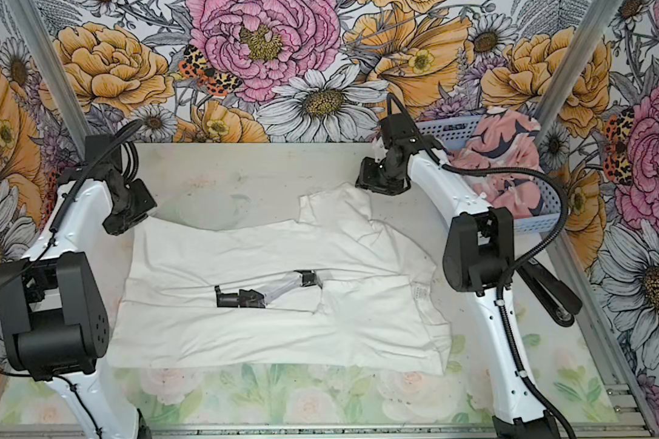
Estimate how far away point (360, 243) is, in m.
1.034
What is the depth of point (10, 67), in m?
0.930
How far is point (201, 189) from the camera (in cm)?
115.3
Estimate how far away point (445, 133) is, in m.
1.216
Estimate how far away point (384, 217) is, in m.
1.096
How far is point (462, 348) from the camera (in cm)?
89.2
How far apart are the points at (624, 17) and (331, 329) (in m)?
0.861
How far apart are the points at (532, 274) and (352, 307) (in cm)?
38.8
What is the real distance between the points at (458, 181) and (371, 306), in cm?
32.5
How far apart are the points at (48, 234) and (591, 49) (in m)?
1.121
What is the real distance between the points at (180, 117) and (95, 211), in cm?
61.7
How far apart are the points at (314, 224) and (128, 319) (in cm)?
44.8
